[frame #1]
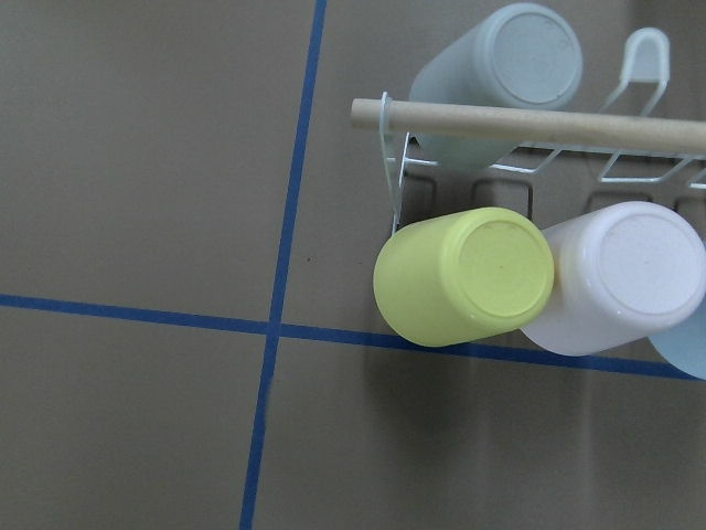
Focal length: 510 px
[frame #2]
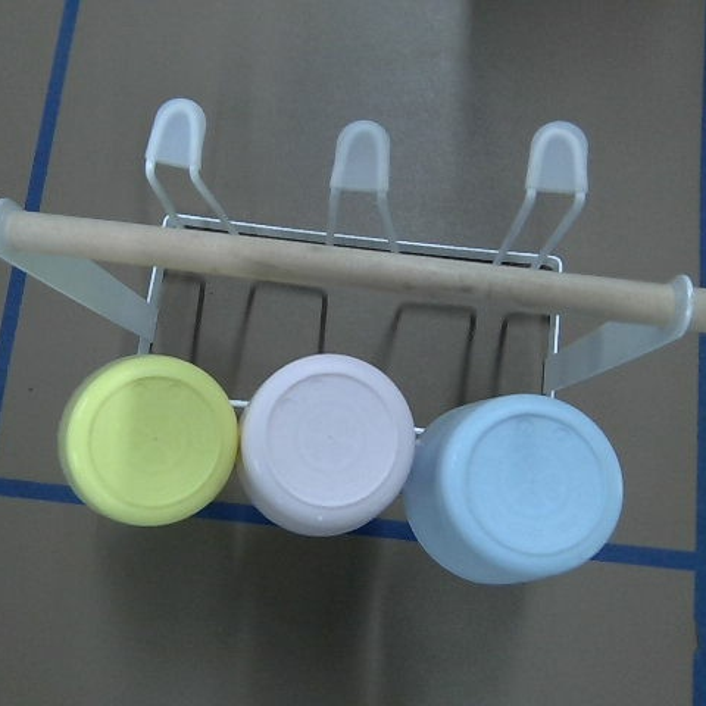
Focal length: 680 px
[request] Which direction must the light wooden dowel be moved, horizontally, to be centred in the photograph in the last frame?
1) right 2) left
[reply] 1
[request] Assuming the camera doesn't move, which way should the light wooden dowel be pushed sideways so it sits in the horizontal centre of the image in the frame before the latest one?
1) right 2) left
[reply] 2
